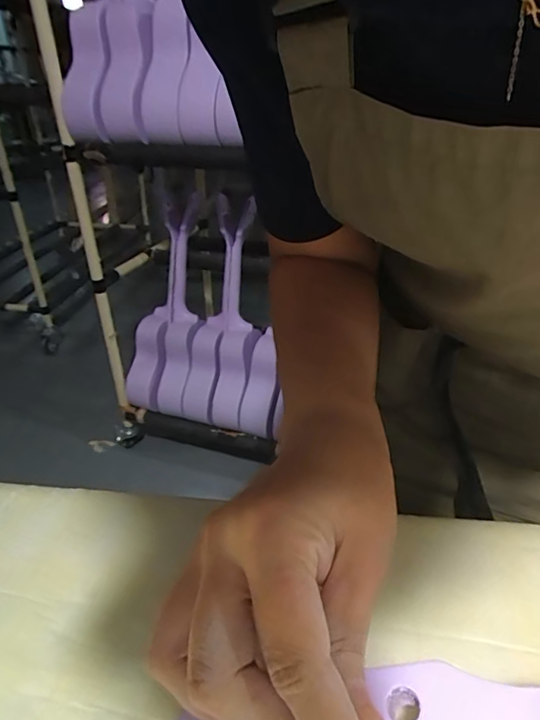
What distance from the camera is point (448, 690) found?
0.476 feet

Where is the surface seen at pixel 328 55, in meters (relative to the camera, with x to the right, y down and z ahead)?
(0.023, -0.121, 0.184)

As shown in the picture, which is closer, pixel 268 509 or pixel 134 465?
pixel 268 509

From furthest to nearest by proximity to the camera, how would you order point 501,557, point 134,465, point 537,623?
point 134,465, point 501,557, point 537,623

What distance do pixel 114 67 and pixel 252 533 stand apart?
910 millimetres

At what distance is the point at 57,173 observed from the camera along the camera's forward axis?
6.879ft

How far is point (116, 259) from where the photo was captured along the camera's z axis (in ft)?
7.30

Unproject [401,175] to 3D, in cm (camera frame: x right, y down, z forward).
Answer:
(5.5, -7.7, 19.3)

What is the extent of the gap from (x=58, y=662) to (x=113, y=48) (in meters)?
0.93

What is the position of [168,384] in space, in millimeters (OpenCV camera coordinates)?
(-265, 64, 1215)

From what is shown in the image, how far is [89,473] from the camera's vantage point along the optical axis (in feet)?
5.19

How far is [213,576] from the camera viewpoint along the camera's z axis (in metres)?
0.15

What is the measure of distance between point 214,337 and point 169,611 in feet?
3.38

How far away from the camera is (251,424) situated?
1.16 metres

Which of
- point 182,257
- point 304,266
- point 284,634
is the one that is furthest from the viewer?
point 182,257

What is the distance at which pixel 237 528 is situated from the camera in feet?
0.48

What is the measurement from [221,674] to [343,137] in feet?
0.68

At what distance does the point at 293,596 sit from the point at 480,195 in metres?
0.15

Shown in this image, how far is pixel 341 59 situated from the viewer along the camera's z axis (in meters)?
0.18

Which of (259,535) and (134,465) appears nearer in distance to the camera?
(259,535)

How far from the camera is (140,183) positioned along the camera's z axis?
235.7 centimetres

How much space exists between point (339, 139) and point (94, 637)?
244 millimetres

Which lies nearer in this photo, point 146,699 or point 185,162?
point 146,699
